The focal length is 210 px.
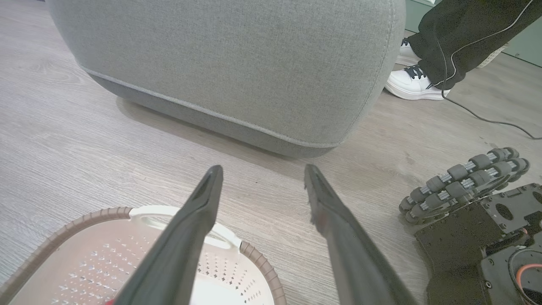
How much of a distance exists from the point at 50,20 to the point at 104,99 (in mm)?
574

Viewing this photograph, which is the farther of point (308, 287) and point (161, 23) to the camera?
point (308, 287)

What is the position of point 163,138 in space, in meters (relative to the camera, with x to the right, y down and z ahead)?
(-0.232, -0.017, 0.455)

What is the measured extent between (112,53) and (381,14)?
0.392m

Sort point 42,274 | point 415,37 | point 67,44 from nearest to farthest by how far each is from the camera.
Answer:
point 42,274 → point 67,44 → point 415,37

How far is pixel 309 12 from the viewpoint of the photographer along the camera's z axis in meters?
0.219

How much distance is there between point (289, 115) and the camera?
1.010ft

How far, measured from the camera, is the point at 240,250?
0.194 m

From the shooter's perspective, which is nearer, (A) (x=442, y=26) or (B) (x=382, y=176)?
(B) (x=382, y=176)

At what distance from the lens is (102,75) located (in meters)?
0.375

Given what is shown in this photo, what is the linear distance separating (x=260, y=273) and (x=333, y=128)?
220 millimetres

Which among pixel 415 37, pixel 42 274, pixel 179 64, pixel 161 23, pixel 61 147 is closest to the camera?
pixel 42 274

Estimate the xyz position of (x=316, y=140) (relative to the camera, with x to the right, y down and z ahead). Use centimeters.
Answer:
(7.7, -1.0, 33.6)

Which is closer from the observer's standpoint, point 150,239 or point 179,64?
point 150,239

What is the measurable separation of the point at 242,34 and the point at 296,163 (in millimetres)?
291

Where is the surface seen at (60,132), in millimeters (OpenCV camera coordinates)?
(-446, -29, 425)

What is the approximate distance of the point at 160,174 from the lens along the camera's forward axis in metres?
0.400

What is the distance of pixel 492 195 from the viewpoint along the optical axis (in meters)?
0.266

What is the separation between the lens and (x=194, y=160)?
430 millimetres

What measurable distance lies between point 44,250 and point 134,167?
0.243 metres

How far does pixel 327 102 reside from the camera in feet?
0.922

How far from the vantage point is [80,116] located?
1.509ft

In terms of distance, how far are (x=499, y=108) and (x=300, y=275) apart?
1.108 metres
